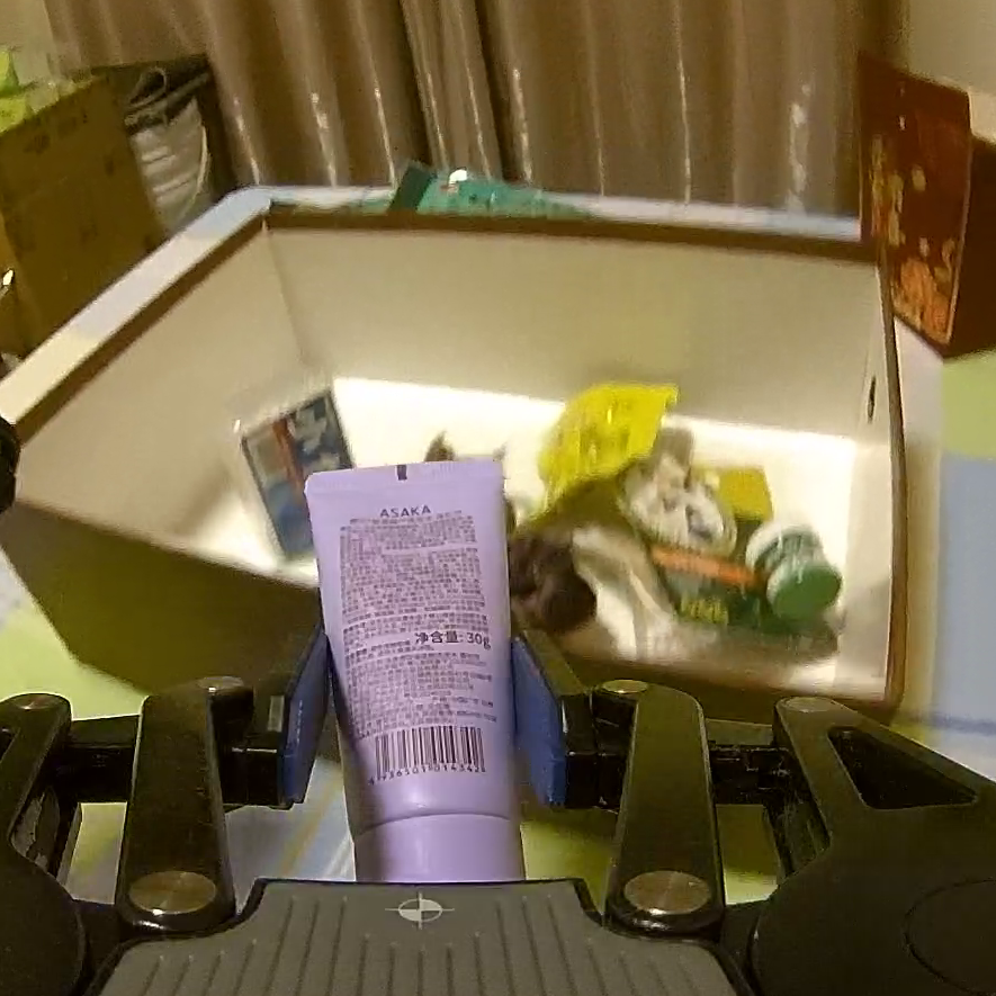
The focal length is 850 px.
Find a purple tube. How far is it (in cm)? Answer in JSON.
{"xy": [411, 545], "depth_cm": 12.9}
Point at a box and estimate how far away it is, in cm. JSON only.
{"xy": [949, 164], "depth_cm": 37.1}
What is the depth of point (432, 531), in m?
0.13
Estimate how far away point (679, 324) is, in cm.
39.6
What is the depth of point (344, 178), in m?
1.64
